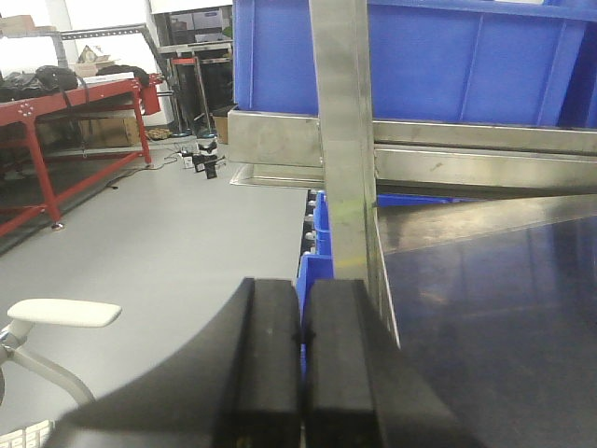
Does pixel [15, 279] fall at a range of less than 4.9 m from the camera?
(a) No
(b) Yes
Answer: (b) Yes
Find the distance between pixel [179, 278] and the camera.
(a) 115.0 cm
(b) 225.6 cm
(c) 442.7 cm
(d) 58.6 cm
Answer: (b) 225.6 cm
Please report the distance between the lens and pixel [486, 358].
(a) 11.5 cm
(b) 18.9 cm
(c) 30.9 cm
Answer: (c) 30.9 cm
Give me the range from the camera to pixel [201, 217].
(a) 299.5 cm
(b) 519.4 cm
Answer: (a) 299.5 cm
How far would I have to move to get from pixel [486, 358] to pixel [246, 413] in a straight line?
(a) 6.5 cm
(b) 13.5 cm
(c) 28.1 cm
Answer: (c) 28.1 cm
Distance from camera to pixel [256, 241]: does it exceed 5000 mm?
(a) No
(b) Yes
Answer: (a) No
